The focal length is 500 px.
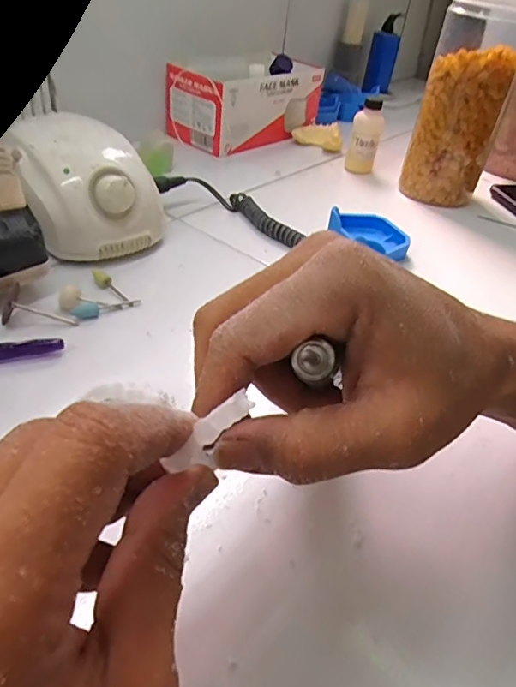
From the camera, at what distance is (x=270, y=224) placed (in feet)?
1.562

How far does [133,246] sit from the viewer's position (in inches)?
16.47

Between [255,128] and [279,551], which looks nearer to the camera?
[279,551]

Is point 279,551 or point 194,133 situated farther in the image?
point 194,133

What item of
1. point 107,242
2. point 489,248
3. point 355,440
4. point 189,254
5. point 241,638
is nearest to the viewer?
point 355,440

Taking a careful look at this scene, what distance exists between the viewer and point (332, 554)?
0.795ft

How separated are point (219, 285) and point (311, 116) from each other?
1.435ft

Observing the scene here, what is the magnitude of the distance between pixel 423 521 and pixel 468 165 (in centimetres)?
43.1

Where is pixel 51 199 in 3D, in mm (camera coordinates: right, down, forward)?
(-160, -112, 388)

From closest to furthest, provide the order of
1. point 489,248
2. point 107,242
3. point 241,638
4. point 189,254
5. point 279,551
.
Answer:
point 241,638 → point 279,551 → point 107,242 → point 189,254 → point 489,248

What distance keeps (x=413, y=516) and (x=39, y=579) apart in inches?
8.53

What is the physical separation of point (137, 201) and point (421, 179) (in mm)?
335

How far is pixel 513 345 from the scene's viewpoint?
203 millimetres

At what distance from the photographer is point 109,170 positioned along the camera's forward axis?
394 millimetres

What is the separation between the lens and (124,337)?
0.347 m

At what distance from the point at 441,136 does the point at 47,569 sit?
1.847ft

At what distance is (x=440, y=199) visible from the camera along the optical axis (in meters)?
0.573

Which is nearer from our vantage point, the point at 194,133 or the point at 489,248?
the point at 489,248

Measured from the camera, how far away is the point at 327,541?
246 mm

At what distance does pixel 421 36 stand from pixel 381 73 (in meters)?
0.291

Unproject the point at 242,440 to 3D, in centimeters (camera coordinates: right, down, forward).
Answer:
(-0.6, 3.4, 17.6)

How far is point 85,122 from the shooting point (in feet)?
1.421

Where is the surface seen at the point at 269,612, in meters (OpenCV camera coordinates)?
(0.005, 0.118, 0.220)
